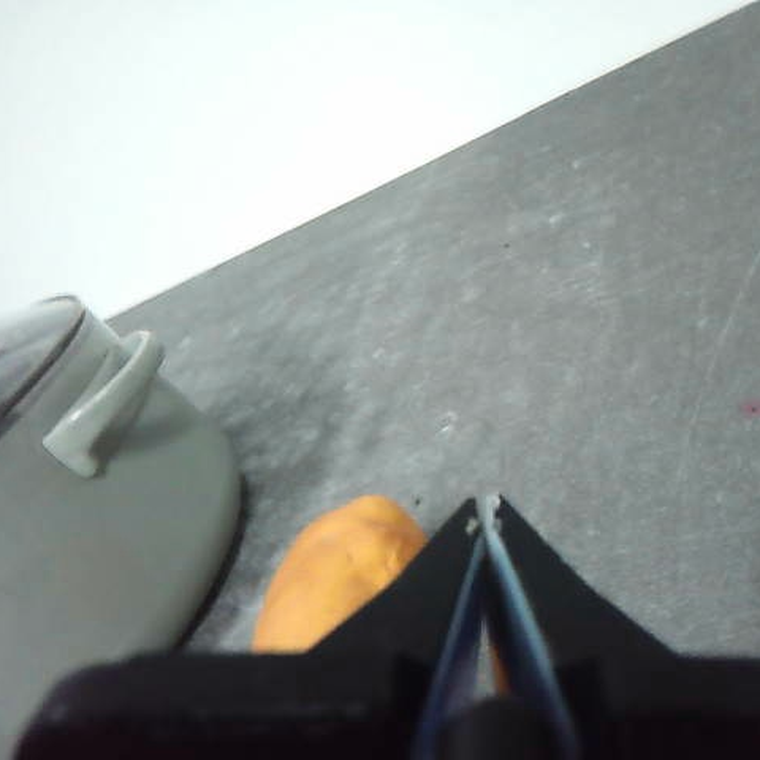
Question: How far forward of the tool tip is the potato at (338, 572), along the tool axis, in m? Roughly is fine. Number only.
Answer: 0.07

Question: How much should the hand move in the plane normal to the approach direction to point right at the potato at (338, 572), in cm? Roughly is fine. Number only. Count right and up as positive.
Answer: (-5, -7)

